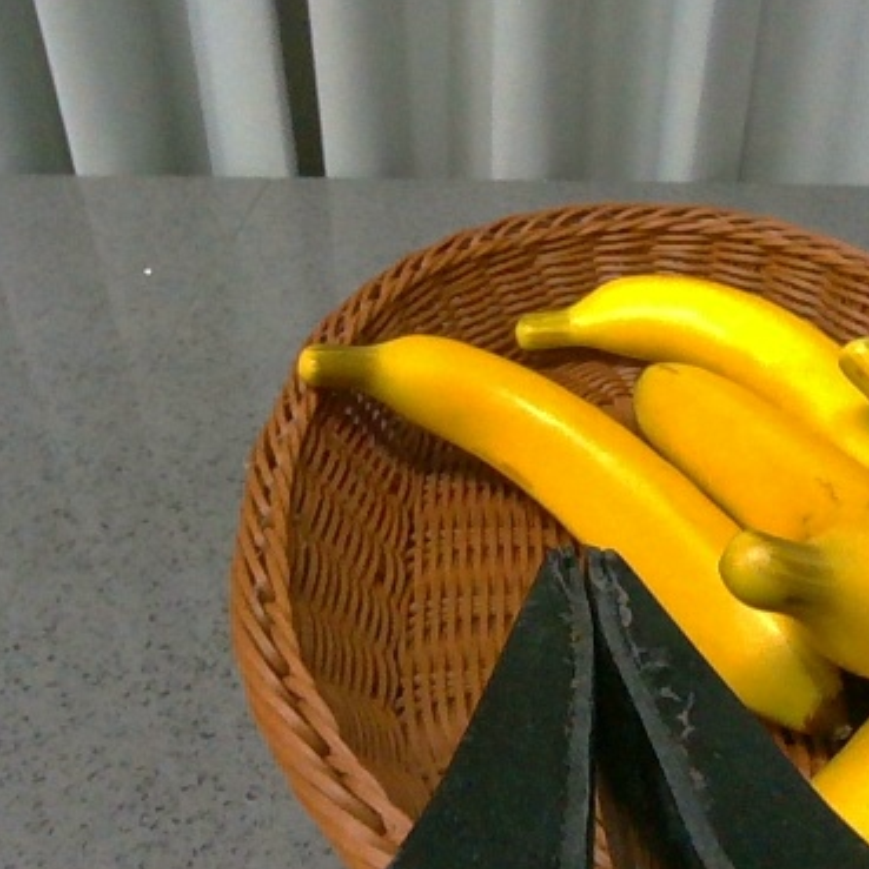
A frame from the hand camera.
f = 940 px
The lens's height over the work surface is 0.242 metres.
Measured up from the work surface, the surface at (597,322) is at 0.036 metres.
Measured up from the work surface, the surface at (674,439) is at 0.037 metres.
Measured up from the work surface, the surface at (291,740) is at 0.071 metres.
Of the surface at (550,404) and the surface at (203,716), the surface at (550,404) is higher.
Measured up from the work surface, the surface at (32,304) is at 0.000 metres.
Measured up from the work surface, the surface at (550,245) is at 0.058 metres.
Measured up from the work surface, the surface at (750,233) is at 0.068 metres.
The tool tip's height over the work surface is 0.169 metres.
